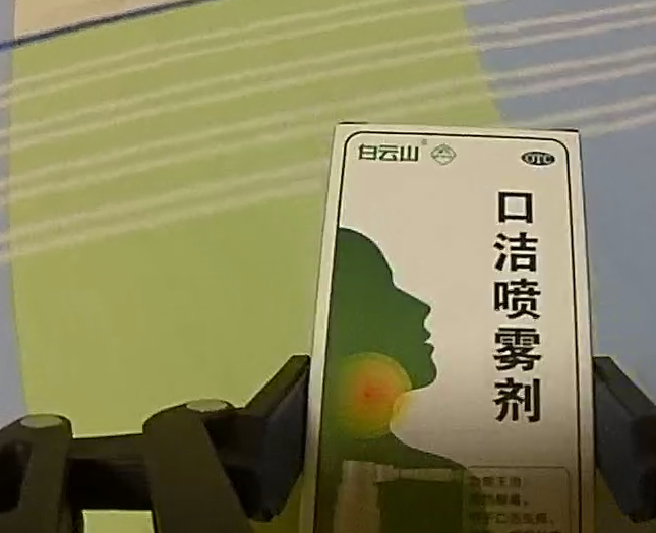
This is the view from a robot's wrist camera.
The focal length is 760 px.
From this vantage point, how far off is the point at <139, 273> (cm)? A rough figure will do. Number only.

19

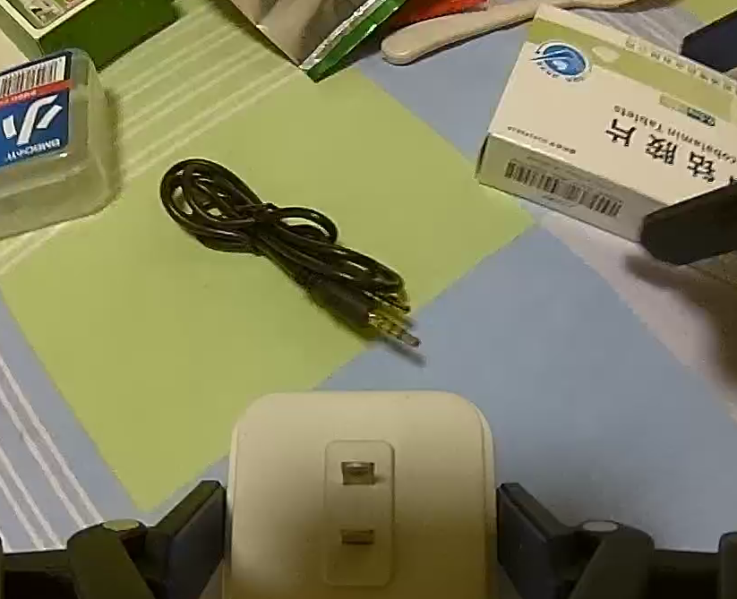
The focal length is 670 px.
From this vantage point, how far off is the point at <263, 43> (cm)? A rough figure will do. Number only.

23

